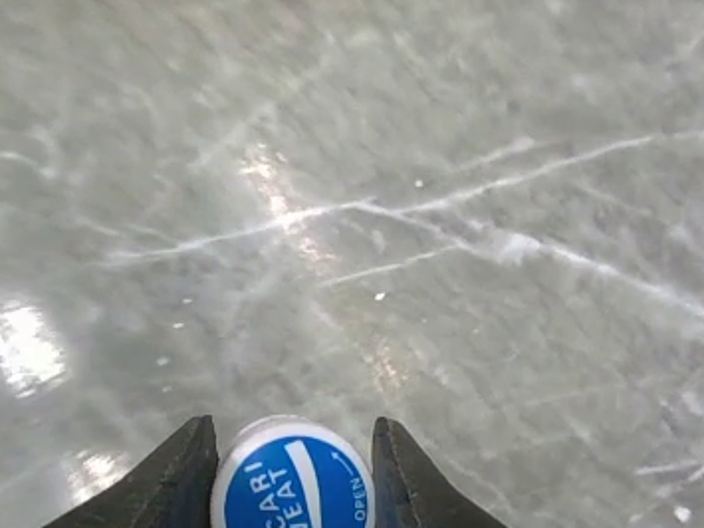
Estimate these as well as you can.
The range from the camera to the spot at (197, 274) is 31.4 centimetres.
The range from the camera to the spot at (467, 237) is 32.1 centimetres.
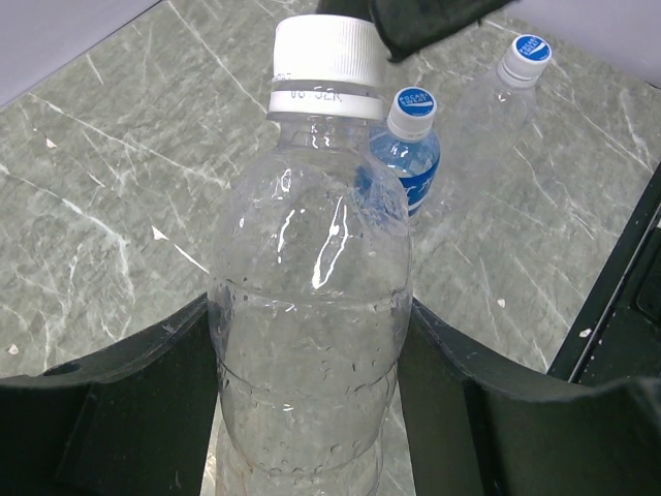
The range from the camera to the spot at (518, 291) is 44.1 centimetres.
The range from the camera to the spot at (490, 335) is 42.1 centimetres.
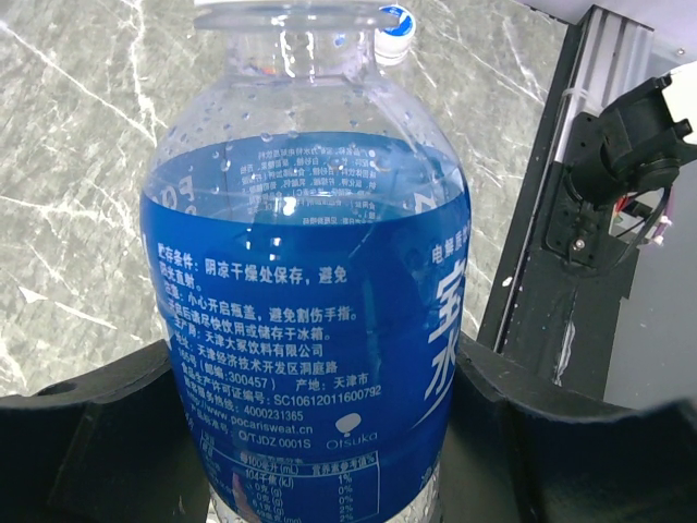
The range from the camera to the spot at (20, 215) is 41.7 centimetres.
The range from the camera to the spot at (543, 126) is 53.2 centimetres.
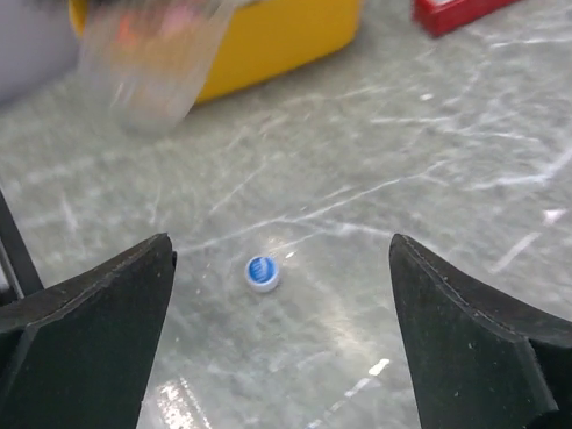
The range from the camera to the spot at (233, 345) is 39.7 centimetres.
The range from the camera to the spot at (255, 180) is 47.1 centimetres.
